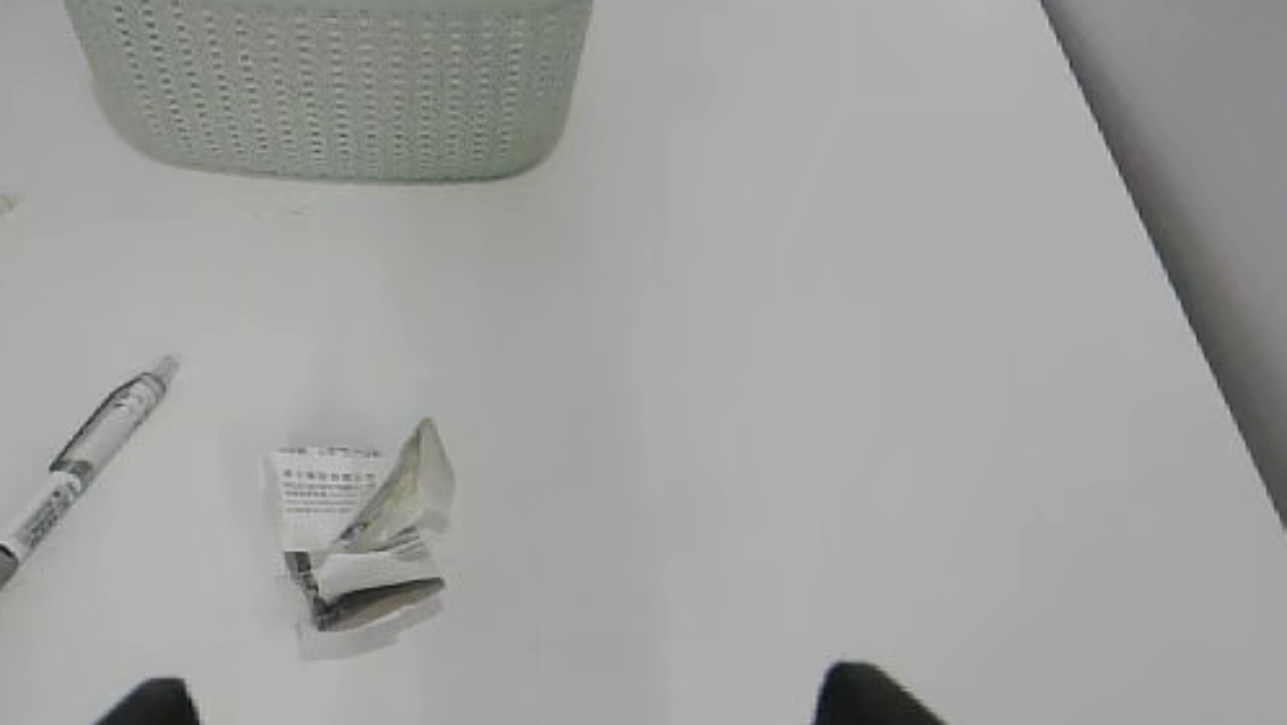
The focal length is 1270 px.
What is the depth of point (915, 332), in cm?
48.3
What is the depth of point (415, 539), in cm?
40.0
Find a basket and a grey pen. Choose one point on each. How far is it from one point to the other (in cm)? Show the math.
Basket: pixel (363, 55), depth: about 47.0 cm
Grey pen: pixel (112, 425), depth: about 43.1 cm
Gap across the image: about 16.0 cm
Depth gap = 47.0 - 43.1 = 3.9 cm
Total distance = sqrt(gap across the image^2 + depth gap^2) = sqrt(16.0^2 + 3.9^2) = 16.5 cm
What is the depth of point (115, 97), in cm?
50.3
